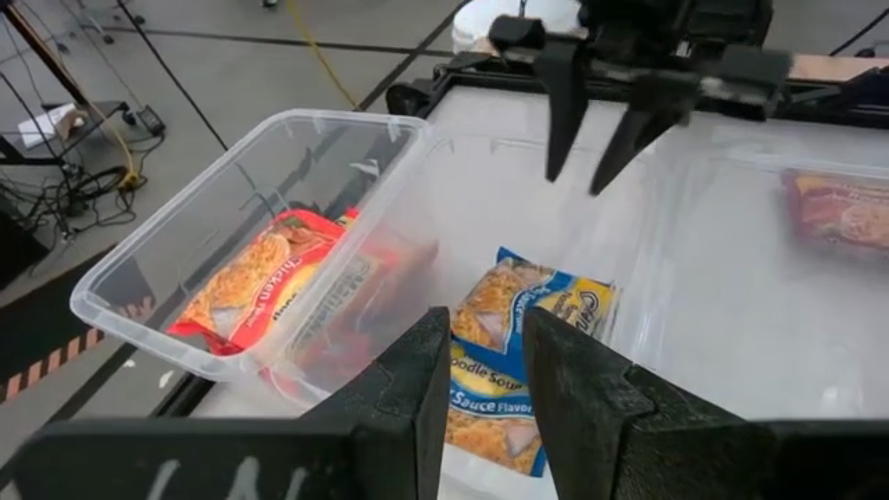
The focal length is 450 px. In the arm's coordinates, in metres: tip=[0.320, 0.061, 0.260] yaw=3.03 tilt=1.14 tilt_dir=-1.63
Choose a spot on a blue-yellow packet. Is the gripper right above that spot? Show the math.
Blue-yellow packet: pixel (520, 285)
Going straight down, the gripper lands at: (505, 490)
Error right in the picture ≈ 0.026 m
Error up in the picture ≈ 0.195 m
Picture right, in the arm's axes = (cos(yaw), sin(yaw)) = (cos(3.03), sin(3.03)) = (-0.994, 0.111)
Picture up, in the arm's axes = (-sin(yaw), cos(yaw)) = (-0.111, -0.994)
Move = error right * picture right + error up * picture up = 0.026 * (-0.994, 0.111) + 0.195 * (-0.111, -0.994) = (-0.047, -0.191) m
Target = tip + move = (0.320, 0.061) + (-0.047, -0.191) = (0.273, -0.130) m
Length of the move = sqrt((-0.047)^2 + (-0.191)^2) = 0.197 m
Lined up (within 0.02 m)? 0.197 >= 0.02, so no
